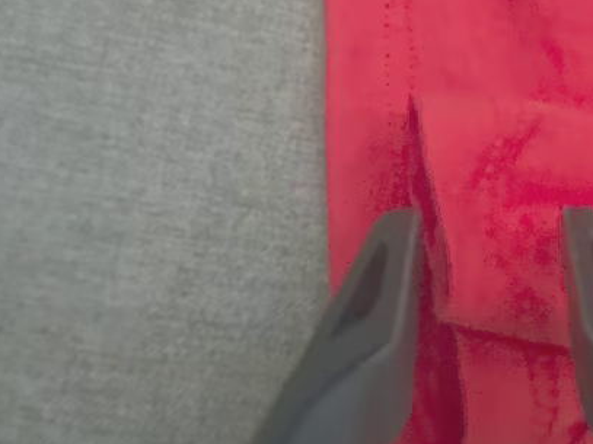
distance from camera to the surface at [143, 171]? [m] 0.130
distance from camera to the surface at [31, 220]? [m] 0.126
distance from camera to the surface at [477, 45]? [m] 0.138
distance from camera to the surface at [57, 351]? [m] 0.121
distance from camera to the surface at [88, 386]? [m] 0.120
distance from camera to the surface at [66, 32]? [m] 0.136
